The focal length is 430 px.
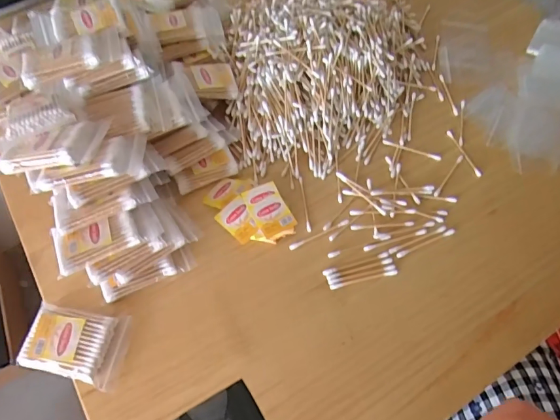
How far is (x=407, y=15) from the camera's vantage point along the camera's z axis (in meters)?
0.647

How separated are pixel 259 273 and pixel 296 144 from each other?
15.9 cm

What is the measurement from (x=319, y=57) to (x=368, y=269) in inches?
9.86

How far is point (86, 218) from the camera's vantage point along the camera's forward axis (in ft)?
1.254

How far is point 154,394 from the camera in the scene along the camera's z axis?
377 millimetres

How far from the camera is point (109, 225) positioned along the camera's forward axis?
1.290 ft

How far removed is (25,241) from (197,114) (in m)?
0.232

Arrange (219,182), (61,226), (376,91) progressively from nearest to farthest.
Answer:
(61,226) → (219,182) → (376,91)

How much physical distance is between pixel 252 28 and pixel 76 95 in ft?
0.789

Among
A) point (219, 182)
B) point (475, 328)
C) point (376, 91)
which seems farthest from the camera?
point (376, 91)

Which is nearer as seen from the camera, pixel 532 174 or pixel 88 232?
pixel 88 232

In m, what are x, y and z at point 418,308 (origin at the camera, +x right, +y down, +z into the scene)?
(0.137, 0.098, 0.428)

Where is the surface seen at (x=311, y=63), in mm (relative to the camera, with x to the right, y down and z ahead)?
(37, -172, 503)

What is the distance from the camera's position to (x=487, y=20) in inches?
26.10

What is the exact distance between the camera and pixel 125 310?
42.6cm

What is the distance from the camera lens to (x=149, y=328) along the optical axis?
0.401 metres

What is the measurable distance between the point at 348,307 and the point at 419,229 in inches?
4.74

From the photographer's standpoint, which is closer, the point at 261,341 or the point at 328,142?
the point at 261,341

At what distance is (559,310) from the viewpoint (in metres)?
0.427

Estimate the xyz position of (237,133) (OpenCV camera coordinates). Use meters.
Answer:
(-0.052, -0.092, 0.514)

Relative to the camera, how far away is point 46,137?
0.397 metres

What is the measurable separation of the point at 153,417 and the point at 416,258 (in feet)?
0.980
